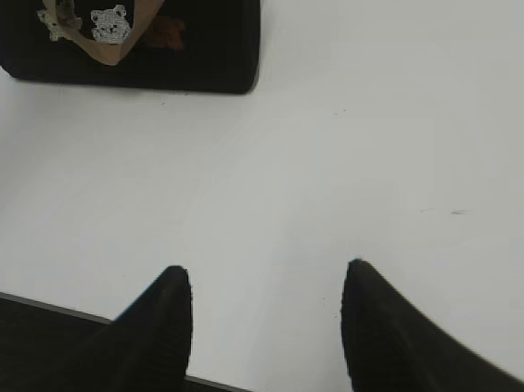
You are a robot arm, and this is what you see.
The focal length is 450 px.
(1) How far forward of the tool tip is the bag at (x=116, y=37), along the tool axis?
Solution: 35.0cm
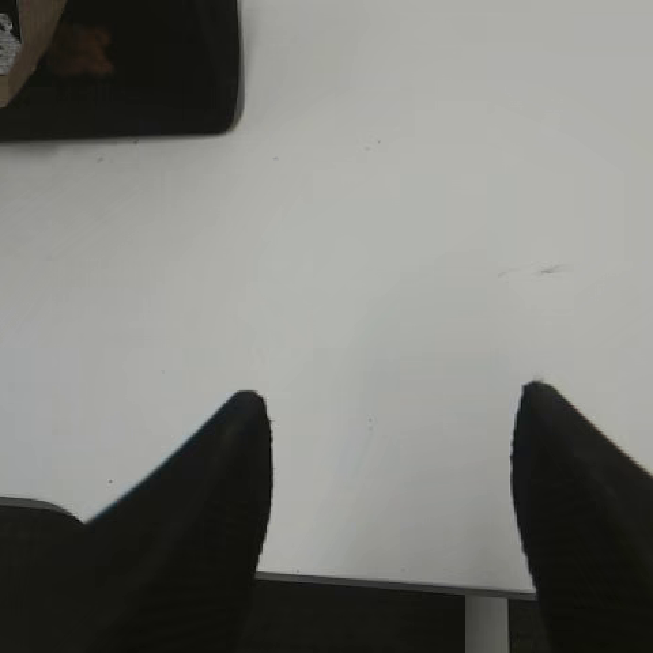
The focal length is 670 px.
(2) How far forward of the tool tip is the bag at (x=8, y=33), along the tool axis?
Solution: 31.8cm
